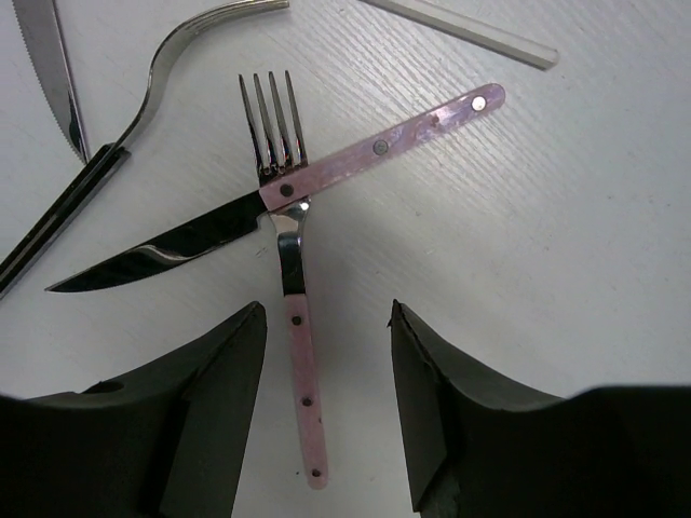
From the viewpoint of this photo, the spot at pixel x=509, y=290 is 0.210 meters away.
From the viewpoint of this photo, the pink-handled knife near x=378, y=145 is 0.188 meters away.
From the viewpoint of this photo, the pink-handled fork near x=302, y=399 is 0.225 meters away.
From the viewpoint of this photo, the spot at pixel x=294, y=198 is 0.195 meters away.
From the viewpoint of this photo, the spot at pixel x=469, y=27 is 0.180 meters away.
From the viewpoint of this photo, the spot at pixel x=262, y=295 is 0.214 meters away.
